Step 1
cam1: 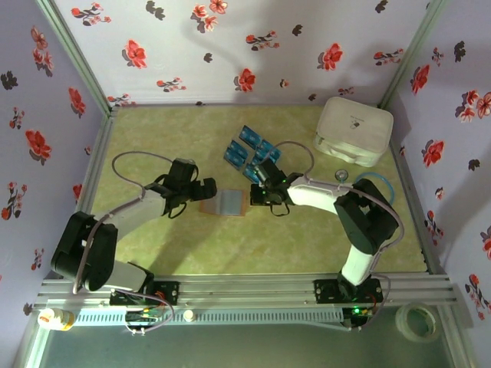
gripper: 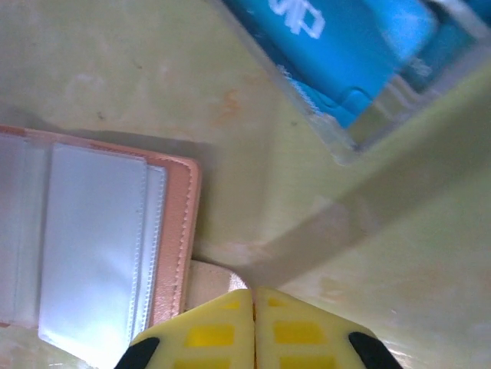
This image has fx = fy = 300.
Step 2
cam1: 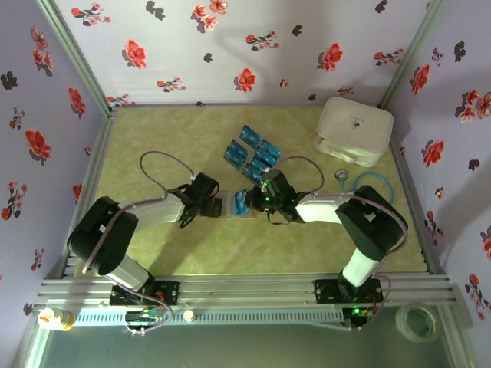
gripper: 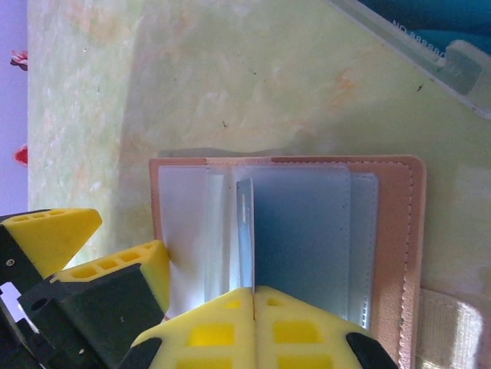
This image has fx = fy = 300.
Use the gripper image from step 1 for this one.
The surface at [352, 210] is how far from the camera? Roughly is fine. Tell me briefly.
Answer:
The depth is 0.10 m.
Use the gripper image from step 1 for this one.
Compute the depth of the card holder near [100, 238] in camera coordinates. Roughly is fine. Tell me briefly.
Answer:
That's 0.13 m.
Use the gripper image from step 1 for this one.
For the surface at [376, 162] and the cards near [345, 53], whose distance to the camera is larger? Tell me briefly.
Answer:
The surface at [376, 162] sits farther back.
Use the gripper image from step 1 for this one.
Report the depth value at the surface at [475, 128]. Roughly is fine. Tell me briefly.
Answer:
I'd estimate 0.09 m.
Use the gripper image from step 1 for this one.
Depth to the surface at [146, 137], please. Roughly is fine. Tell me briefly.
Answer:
Approximately 0.13 m.
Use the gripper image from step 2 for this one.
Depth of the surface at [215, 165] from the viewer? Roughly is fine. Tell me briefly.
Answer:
Roughly 0.16 m.
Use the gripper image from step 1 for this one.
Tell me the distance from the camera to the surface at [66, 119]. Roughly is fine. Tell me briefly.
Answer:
Somewhere near 0.15 m.
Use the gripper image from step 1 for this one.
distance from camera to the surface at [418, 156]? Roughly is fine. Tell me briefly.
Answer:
0.10 m from the camera.
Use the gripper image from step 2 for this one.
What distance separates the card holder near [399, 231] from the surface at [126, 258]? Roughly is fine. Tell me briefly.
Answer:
I get 0.13 m.
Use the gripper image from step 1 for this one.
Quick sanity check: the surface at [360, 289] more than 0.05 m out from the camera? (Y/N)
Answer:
Y
